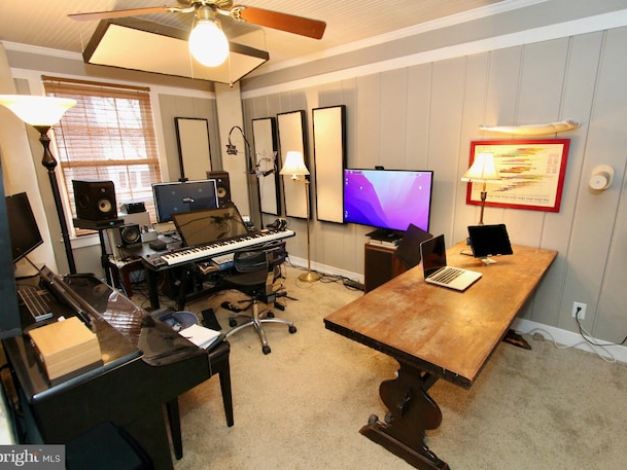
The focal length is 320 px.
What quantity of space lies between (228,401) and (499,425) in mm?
1552

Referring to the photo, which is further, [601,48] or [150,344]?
[601,48]

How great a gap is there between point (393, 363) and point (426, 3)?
2671 mm

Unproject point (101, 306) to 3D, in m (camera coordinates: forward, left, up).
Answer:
(1.65, 1.07, -0.36)

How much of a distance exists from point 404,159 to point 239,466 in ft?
8.95

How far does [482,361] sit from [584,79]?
213cm

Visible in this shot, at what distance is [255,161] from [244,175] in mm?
261

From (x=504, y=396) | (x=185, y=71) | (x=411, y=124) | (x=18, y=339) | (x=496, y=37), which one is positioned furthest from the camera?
(x=185, y=71)

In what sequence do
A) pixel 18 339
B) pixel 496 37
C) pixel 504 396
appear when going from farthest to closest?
pixel 496 37, pixel 504 396, pixel 18 339

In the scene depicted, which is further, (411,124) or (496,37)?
(411,124)

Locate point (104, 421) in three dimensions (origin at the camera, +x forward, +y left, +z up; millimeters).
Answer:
(1142, 731, -652)

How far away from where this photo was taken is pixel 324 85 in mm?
3553

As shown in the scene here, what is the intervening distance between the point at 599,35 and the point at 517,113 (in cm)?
60

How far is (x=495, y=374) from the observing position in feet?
7.25

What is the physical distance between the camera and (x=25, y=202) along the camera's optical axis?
2096mm

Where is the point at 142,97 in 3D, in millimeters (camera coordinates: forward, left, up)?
(3819, 2002, 1619)

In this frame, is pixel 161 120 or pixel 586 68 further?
pixel 161 120

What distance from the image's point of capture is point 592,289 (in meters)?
2.34

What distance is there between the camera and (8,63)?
2946 millimetres

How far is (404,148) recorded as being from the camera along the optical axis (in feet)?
10.2

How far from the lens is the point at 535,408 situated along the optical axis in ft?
6.29

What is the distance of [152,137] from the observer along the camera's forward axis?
3940mm

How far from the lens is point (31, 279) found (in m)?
2.01
